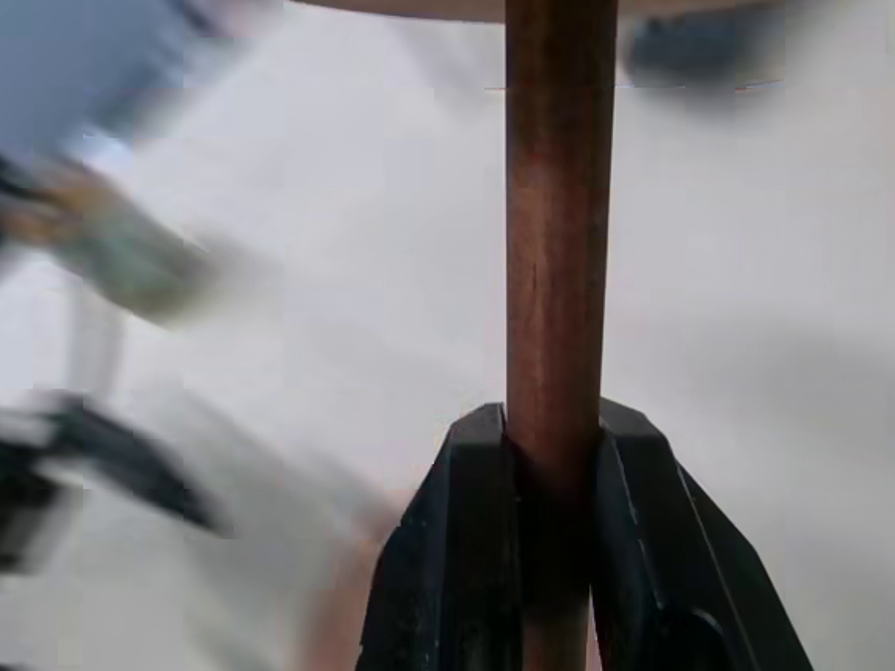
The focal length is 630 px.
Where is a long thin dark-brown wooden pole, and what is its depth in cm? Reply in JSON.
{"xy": [563, 27], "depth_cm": 7.1}
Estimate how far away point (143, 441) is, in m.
0.219
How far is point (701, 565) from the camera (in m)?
0.063
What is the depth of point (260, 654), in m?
0.286
